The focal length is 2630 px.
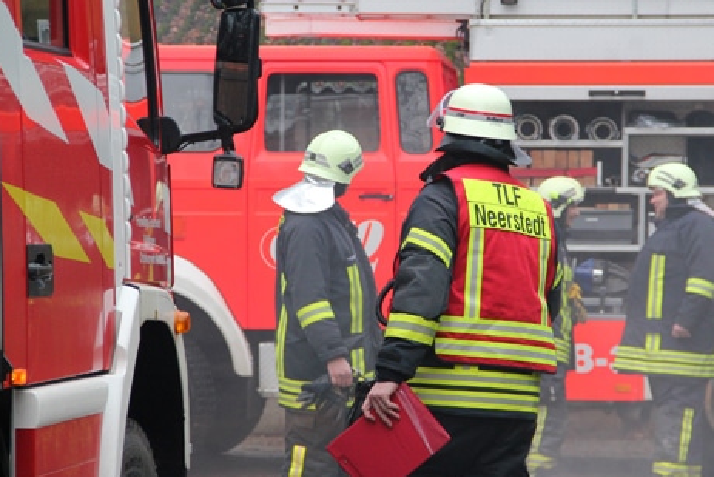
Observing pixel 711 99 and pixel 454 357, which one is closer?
pixel 454 357

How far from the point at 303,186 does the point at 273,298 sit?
11.6 feet

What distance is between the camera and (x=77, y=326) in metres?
5.93

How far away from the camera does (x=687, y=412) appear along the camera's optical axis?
48.7 feet

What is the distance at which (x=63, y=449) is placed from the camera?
5.70 m

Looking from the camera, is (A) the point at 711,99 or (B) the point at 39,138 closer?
(B) the point at 39,138

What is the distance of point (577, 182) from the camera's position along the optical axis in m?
16.0

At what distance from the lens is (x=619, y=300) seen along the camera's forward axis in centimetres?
1609

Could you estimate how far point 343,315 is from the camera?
38.9ft

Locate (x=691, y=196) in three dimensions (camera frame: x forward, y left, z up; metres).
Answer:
(15.31, -1.95, 0.24)

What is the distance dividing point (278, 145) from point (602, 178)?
213 centimetres

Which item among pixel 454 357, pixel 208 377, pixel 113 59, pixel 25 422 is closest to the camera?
pixel 25 422

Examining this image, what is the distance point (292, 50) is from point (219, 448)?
249cm

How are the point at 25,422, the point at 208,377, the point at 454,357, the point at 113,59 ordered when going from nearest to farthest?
the point at 25,422 → the point at 113,59 → the point at 454,357 → the point at 208,377

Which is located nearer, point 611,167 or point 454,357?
point 454,357

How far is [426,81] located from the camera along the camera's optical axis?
1539 centimetres

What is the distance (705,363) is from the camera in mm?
15030

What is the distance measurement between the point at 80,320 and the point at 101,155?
1.75 feet

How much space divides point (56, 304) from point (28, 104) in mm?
445

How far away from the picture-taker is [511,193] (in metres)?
8.45

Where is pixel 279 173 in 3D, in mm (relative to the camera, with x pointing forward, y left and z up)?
(15417, 453, 380)

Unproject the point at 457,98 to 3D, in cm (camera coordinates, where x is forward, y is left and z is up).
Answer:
(857, -33, 46)

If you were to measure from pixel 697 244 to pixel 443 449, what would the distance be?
711cm
